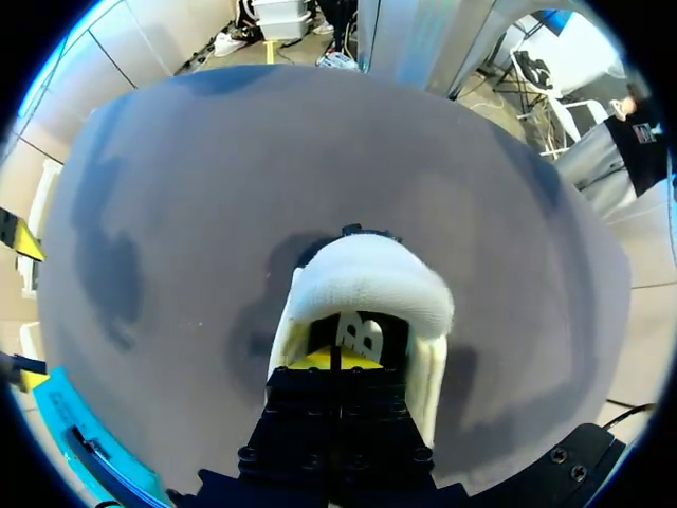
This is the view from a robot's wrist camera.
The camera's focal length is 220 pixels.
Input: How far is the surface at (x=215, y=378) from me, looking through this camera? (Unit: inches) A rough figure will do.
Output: 6
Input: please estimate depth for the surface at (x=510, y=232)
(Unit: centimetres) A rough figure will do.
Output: 17
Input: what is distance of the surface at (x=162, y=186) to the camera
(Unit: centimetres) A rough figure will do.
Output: 18
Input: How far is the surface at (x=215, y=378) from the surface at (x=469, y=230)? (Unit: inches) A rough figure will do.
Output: 10
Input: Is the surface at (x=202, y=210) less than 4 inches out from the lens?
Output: no
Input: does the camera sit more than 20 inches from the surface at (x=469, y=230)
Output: no
